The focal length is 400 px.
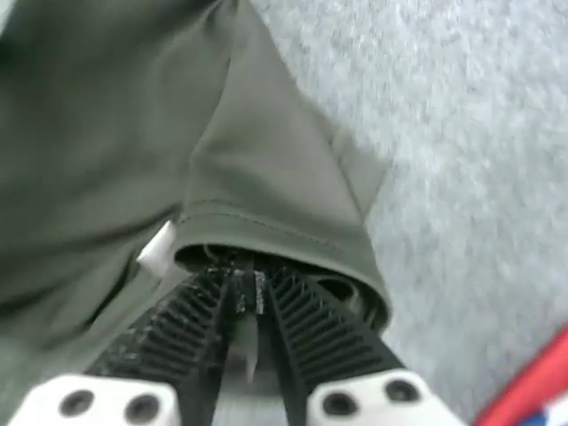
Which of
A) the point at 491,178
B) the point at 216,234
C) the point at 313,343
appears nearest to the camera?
the point at 313,343

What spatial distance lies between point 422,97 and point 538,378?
0.507 feet

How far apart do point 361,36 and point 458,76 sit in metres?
0.05

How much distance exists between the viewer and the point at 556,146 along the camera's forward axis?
19.2cm

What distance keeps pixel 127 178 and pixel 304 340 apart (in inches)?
4.09

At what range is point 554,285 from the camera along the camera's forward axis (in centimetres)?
20.4

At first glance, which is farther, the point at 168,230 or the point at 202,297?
the point at 168,230

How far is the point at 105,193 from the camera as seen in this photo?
0.16 m

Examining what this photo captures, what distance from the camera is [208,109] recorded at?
16.6 cm

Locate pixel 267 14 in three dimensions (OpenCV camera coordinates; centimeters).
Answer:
(-0.5, -8.2, 17.4)

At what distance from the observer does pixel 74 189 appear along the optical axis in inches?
6.24

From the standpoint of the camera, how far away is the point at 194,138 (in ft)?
0.54

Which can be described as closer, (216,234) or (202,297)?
(202,297)

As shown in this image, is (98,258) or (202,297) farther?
(98,258)

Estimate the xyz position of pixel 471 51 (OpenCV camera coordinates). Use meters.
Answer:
(0.087, -0.070, 0.182)

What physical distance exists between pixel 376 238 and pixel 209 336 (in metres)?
0.12

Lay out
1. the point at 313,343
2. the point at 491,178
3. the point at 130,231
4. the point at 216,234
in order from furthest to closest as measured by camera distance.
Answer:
the point at 491,178 → the point at 130,231 → the point at 216,234 → the point at 313,343

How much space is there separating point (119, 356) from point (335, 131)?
0.13 meters

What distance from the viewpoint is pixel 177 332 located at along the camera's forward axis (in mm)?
93

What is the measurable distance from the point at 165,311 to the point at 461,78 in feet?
0.54

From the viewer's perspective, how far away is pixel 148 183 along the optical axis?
0.534 feet

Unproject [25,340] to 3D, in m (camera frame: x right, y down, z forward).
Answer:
(-0.103, 0.054, 0.164)

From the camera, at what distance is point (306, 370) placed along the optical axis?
0.281ft
